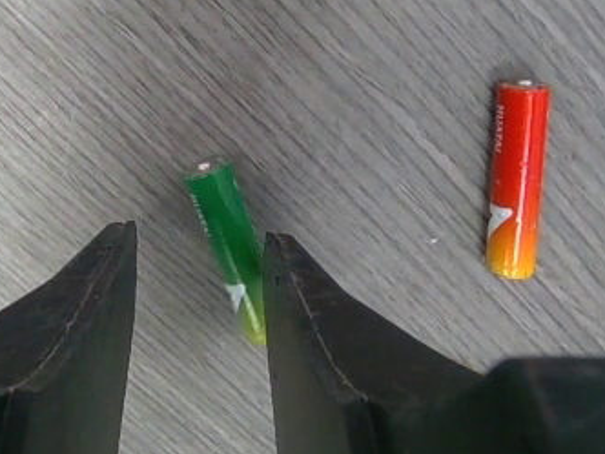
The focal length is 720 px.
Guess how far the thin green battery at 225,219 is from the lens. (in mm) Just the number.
152
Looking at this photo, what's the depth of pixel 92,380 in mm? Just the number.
91
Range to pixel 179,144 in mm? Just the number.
151
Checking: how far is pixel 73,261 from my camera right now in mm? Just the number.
114
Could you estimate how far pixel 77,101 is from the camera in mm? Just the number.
143
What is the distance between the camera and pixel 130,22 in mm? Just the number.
139
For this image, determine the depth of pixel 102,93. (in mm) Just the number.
144
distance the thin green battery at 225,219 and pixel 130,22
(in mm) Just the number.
46
